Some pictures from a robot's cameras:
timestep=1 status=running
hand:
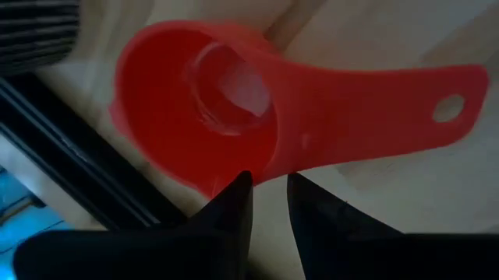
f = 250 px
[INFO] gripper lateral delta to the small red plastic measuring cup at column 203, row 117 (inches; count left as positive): 1.5
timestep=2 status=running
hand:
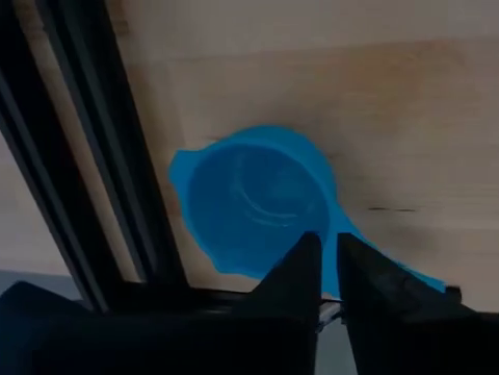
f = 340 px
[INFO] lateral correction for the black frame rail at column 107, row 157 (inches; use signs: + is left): 4.9
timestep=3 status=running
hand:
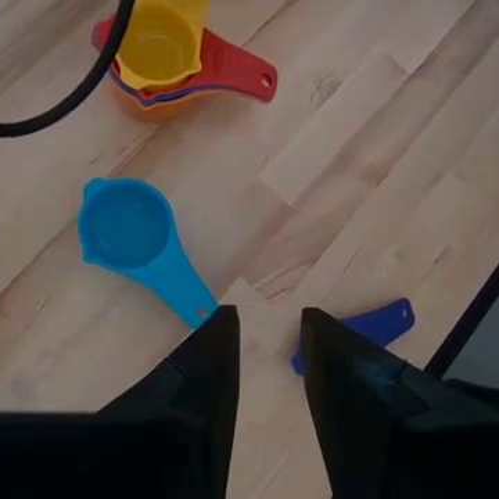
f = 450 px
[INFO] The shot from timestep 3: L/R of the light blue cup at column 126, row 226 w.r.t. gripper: left
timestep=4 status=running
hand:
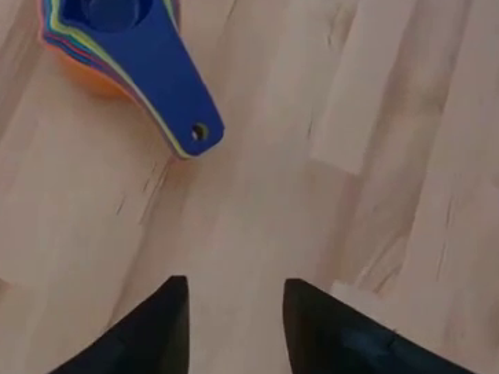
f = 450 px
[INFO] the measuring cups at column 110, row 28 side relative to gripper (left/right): left
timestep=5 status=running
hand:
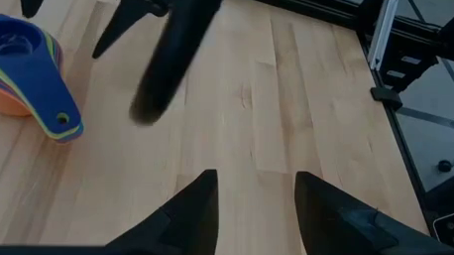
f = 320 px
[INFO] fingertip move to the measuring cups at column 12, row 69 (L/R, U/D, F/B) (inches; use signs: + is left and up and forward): (7.9, 0.5, 7.0)
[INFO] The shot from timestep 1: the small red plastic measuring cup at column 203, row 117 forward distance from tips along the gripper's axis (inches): 1.7
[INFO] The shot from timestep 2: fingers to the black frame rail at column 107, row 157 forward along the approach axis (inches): 3.7
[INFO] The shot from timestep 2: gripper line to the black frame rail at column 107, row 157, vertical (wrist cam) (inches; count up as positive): 0.3
